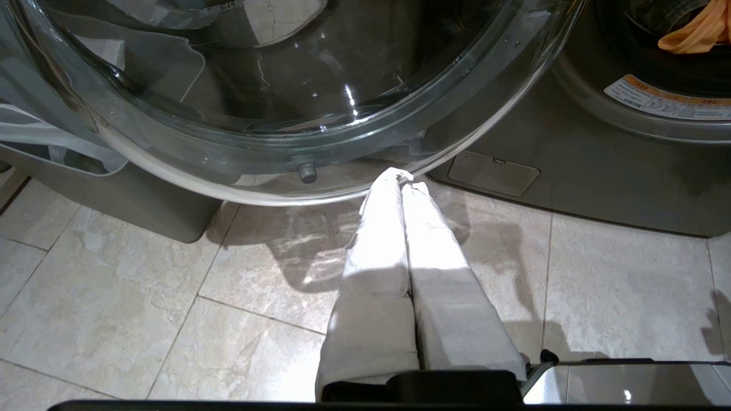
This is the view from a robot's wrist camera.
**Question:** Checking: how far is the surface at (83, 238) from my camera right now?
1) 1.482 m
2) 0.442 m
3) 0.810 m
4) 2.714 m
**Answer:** 3) 0.810 m

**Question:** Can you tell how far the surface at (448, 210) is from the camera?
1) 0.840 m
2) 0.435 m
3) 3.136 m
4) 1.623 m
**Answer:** 1) 0.840 m

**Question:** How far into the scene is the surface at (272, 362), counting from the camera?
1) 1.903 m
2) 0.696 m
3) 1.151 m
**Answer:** 2) 0.696 m

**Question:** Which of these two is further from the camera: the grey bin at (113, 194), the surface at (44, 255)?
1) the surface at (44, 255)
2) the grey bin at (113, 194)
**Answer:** 1) the surface at (44, 255)

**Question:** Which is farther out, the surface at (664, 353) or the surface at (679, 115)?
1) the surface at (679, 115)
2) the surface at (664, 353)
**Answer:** 2) the surface at (664, 353)

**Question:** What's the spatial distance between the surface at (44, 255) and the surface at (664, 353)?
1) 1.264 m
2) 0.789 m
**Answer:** 1) 1.264 m

